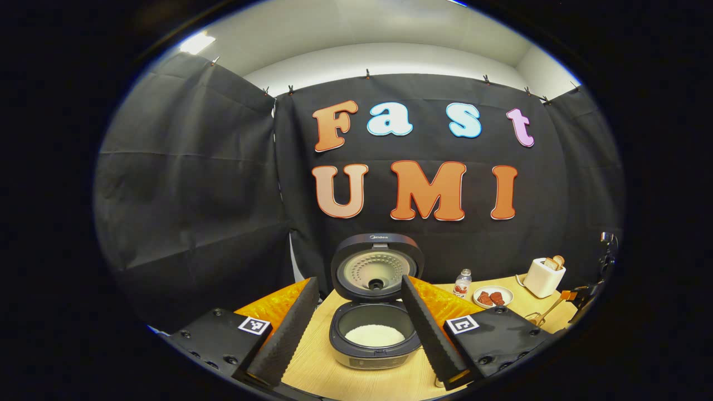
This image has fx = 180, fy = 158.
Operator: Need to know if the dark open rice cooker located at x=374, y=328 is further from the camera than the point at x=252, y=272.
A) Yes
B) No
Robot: B)
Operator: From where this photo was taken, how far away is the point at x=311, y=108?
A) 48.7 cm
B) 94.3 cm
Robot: B)
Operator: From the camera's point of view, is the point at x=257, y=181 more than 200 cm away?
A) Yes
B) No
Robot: B)
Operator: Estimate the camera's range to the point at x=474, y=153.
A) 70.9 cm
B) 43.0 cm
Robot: A)
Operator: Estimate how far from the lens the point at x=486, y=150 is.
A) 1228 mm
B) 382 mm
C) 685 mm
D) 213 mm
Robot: C)
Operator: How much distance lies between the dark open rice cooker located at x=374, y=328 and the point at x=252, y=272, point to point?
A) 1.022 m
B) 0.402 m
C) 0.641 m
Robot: C)
